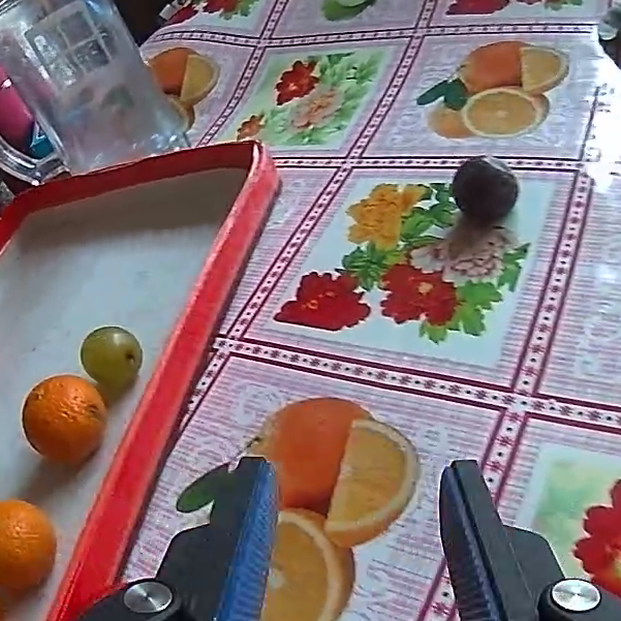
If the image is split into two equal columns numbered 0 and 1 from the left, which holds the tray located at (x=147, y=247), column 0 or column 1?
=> column 0
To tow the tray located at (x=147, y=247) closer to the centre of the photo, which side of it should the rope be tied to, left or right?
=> right
